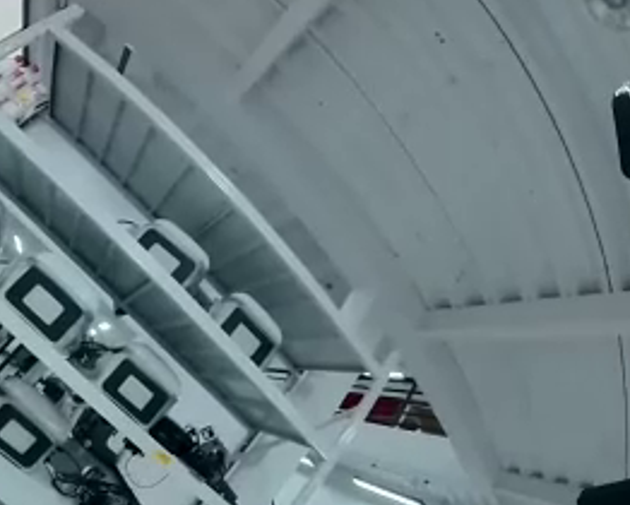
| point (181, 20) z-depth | 2.08 metres |
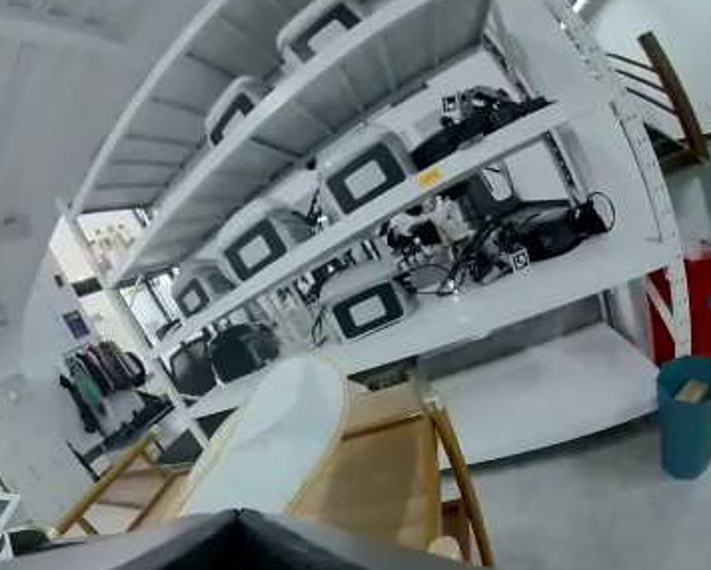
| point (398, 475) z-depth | 0.35 metres |
